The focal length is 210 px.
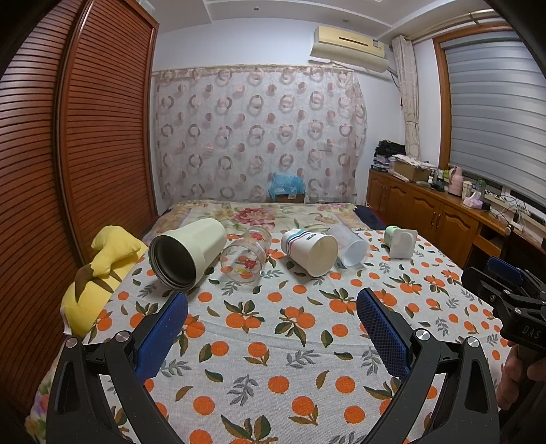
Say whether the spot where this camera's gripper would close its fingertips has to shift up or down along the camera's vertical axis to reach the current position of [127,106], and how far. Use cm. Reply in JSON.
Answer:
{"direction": "up", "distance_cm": 71.9}

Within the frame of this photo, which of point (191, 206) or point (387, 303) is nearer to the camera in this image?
point (387, 303)

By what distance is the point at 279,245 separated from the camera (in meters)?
0.439

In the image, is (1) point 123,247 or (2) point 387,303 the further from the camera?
(1) point 123,247

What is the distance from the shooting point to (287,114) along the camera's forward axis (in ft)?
6.388

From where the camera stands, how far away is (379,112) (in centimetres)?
194.4

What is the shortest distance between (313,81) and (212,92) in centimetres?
107.0

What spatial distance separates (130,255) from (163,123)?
194.3cm

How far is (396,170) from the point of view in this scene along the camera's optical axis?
69.29 inches

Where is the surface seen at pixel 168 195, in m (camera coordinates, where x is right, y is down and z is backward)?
(-1.186, -0.415, -2.163)

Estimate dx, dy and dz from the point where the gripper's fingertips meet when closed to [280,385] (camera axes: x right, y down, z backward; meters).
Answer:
(0.008, 0.116, -0.037)

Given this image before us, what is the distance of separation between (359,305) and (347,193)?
7.778 feet

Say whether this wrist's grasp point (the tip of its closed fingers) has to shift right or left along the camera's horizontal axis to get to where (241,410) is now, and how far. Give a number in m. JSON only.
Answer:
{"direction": "left", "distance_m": 0.029}

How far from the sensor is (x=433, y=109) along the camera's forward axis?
137.4cm

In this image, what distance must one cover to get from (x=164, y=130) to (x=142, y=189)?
46.85 inches

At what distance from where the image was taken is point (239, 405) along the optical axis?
0.474 ft

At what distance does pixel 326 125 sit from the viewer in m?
1.996

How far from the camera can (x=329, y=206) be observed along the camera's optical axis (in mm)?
1581

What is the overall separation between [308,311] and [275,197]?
6.144 ft

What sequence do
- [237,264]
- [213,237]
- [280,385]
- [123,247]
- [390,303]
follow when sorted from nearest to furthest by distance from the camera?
1. [280,385]
2. [390,303]
3. [213,237]
4. [237,264]
5. [123,247]

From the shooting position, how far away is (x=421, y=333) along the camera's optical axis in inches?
2.41

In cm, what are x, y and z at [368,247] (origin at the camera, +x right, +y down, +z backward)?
(17.3, 2.7, -35.3)

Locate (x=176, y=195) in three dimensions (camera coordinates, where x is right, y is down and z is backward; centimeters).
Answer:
(-108.1, -41.9, -217.2)

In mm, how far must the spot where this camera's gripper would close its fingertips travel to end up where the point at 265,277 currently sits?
210

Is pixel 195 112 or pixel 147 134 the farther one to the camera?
pixel 195 112

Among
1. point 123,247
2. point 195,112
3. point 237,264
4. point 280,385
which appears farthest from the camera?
point 195,112

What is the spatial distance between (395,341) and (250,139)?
87.54 inches
